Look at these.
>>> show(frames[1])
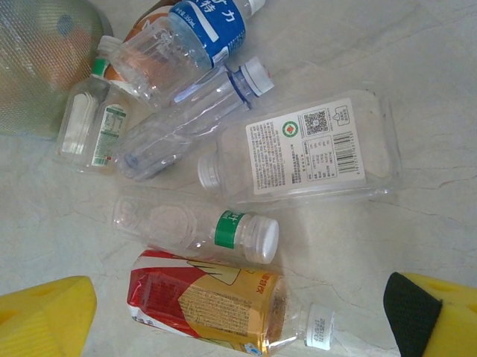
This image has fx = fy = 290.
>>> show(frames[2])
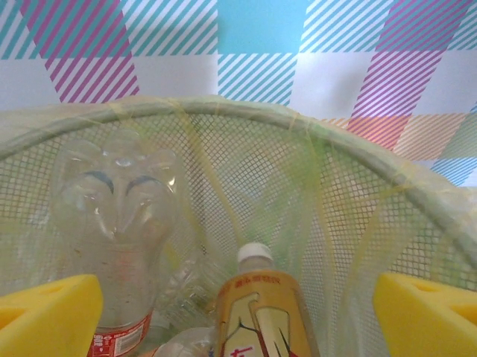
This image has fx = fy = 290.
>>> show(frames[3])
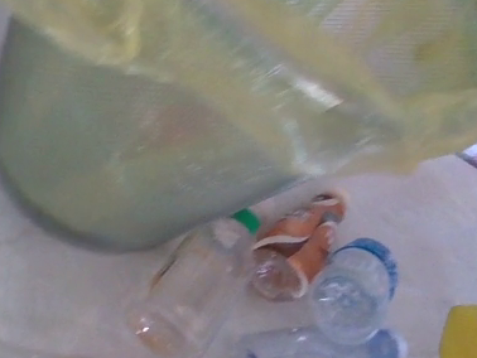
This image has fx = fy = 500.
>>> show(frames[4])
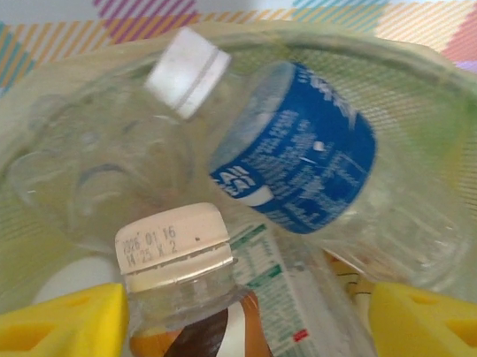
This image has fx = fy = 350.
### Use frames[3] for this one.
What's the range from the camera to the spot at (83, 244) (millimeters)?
around 382 mm

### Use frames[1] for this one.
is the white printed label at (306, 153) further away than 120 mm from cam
yep

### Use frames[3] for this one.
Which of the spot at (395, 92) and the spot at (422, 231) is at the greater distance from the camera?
the spot at (422, 231)

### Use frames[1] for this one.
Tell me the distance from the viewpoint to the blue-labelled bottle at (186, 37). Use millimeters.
around 258 mm

